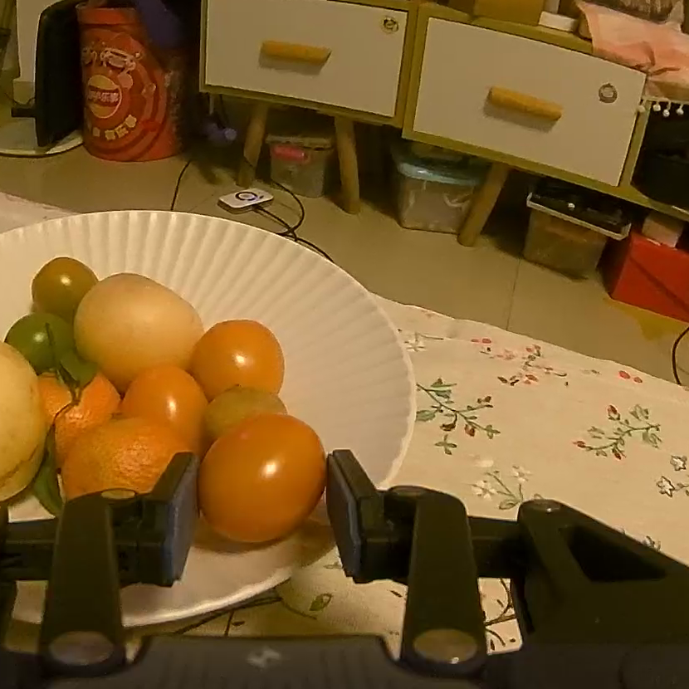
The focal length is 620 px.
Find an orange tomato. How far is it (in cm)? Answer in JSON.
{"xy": [264, 474], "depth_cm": 13.5}
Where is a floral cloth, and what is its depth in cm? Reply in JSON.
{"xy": [554, 411], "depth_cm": 25.5}
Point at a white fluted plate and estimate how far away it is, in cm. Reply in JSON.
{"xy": [347, 365], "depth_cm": 23.1}
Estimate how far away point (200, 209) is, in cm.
113.2
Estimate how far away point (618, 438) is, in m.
0.24
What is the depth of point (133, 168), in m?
1.29
